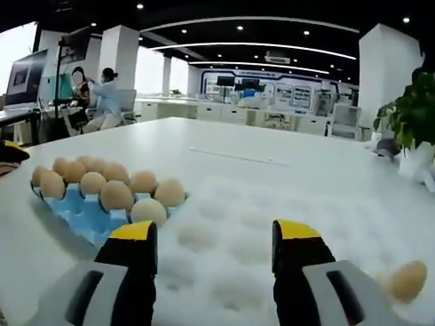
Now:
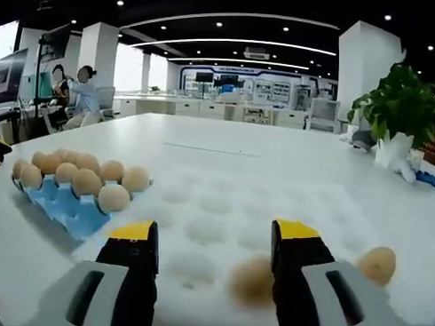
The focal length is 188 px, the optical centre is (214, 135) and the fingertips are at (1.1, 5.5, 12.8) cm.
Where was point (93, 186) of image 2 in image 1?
[124, 198]
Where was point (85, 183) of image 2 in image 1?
[115, 195]
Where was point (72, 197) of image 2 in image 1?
[100, 210]
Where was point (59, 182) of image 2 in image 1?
[84, 193]
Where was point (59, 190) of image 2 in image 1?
[84, 202]
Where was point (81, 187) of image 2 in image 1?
[110, 200]
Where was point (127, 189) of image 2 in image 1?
[159, 202]
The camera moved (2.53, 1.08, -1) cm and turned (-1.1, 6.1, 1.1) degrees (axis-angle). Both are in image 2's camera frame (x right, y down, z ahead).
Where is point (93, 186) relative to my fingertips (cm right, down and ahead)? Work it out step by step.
Same point in image 1: (124, 198)
Lens distortion: large, but it mostly cancels out here
Without the rotation = (124, 198) rotated by (1.1, -6.1, -1.1) degrees = (100, 200)
Disparity in y = 200 - 186 = 14 px
Pixels from centre = 200 - 135 = 65 px
Depth = (focal length * move down - pixels from centre * move ahead) / disparity = (188 * 1.08 - 65 * (-1)) / 14 = (203.04 - (-65)) / 14 = 268.04 / 14 = 19.1 cm
Right of the camera ~ -14.9 cm
Down from the camera ~ 6.3 cm
From the fingertips = (right, down, depth) - fingertips = (-14.9, 6.3, 19.1) - (1.1, 5.5, 12.8) = (-16.0, 0.8, 6.3) cm
Would the fingertips close on that exact spot? no
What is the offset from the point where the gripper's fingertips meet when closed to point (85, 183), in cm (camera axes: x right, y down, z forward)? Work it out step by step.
Same point in image 1: (115, 195)
Lens distortion: large, but it mostly cancels out here
Without the rotation = (115, 195) rotated by (1.1, -6.1, -1.1) degrees = (90, 197)
Disparity in y = 197 - 183 = 14 px
Pixels from centre = 197 - 135 = 62 px
Depth = (focal length * move down - pixels from centre * move ahead) / disparity = (188 * 1.08 - 62 * (-1)) / 14 = (203.04 - (-62)) / 14 = 265.04 / 14 = 18.9 cm
Right of the camera ~ -16.1 cm
Down from the camera ~ 6.0 cm
From the fingertips = (right, down, depth) - fingertips = (-16.1, 6.0, 18.9) - (1.1, 5.5, 12.8) = (-17.2, 0.5, 6.1) cm
Would the fingertips close on that exact spot? no
